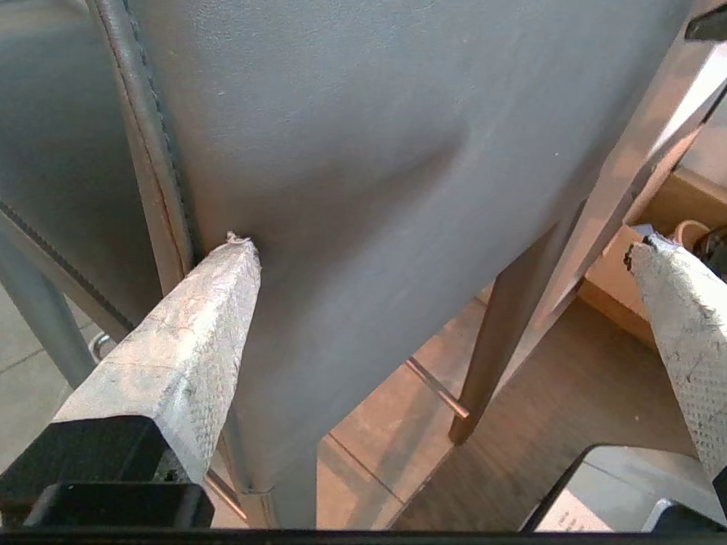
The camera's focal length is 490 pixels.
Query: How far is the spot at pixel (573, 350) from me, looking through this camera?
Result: 102.5 cm
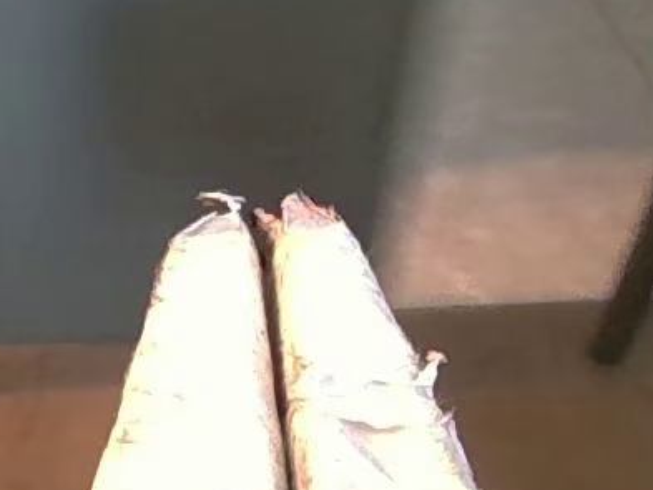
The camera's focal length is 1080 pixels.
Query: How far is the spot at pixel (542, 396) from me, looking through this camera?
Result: 104.2 cm
